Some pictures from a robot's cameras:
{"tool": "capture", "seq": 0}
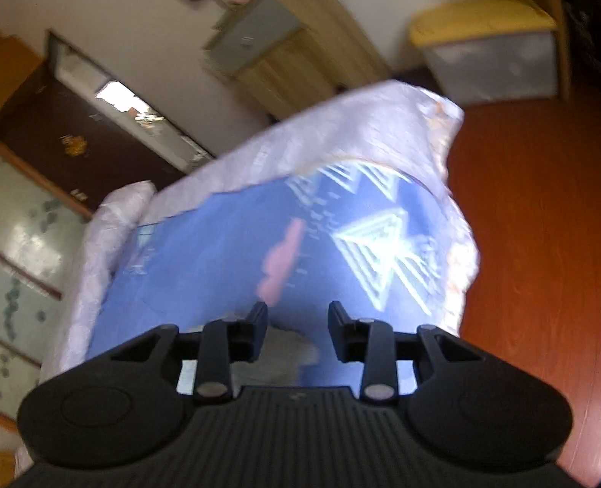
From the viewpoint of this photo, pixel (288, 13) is 64 centimeters away.
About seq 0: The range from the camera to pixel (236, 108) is 151 centimeters.
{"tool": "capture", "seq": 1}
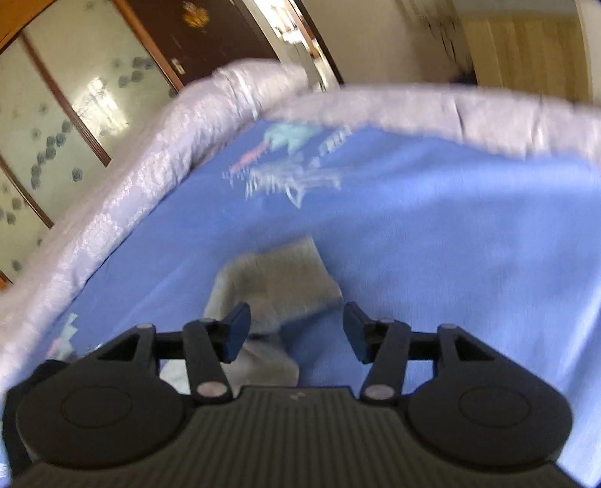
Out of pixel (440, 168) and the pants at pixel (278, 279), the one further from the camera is pixel (440, 168).
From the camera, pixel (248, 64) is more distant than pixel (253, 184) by 25 centimeters.
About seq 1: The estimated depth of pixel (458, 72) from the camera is 95 centimeters.
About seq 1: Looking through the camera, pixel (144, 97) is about 152 centimeters away.
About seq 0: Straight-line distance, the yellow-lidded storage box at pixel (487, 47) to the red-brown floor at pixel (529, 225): 63 centimeters.
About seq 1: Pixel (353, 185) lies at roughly 26 centimeters from the camera.
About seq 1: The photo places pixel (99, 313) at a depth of 36 centimeters.
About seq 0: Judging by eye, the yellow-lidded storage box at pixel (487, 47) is 65 centimeters from the camera.
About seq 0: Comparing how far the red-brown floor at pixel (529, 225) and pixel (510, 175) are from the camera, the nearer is the red-brown floor at pixel (529, 225).
